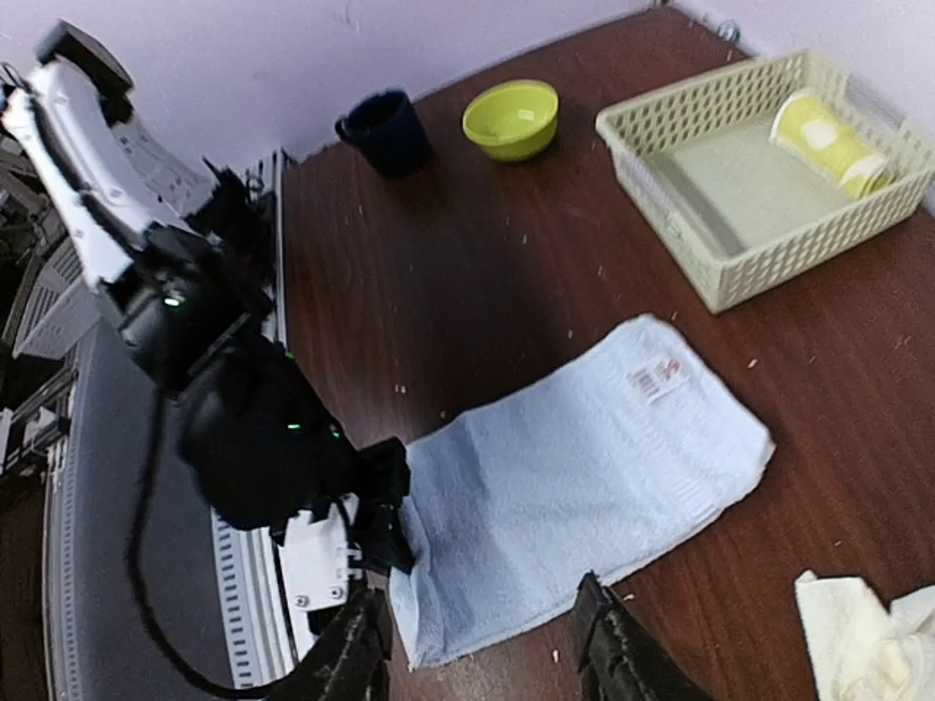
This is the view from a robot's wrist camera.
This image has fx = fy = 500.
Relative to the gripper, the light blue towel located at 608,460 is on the right.
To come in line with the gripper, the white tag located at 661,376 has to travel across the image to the left.
